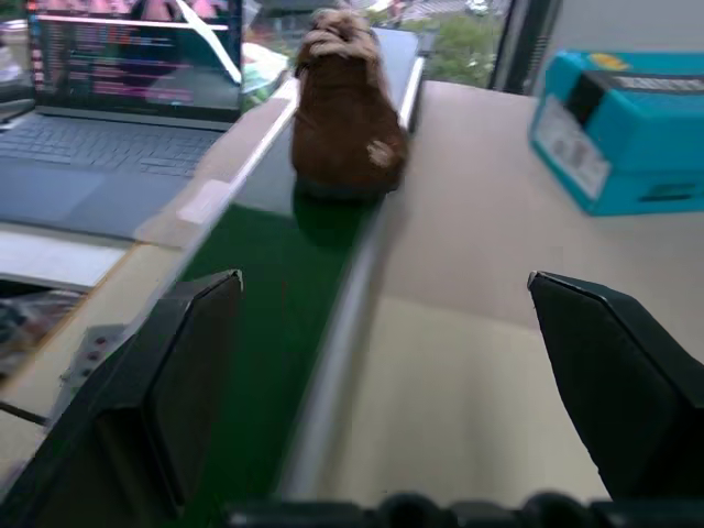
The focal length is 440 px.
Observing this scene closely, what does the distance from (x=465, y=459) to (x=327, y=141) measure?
0.186m

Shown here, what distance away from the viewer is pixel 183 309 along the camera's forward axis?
0.074 metres

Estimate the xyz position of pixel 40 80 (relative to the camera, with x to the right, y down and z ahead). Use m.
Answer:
(-0.425, -0.250, 0.583)

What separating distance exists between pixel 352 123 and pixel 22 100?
68.6 centimetres

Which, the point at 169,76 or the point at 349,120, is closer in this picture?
the point at 349,120

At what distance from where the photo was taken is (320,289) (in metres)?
0.210

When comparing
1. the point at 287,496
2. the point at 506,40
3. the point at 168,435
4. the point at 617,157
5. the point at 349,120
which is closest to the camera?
the point at 168,435

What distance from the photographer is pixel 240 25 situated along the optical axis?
1.742ft

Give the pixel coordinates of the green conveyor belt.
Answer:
[288,297]

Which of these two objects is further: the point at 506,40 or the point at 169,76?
the point at 506,40

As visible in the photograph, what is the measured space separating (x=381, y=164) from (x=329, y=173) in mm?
30

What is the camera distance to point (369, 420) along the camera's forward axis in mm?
230

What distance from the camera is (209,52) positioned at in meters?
0.543

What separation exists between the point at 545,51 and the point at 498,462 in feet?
2.103

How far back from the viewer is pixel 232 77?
21.70 inches

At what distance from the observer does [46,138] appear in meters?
0.565

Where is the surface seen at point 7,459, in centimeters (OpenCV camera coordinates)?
(-14.2, 8.0, 17.6)

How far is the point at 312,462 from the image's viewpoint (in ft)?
0.505
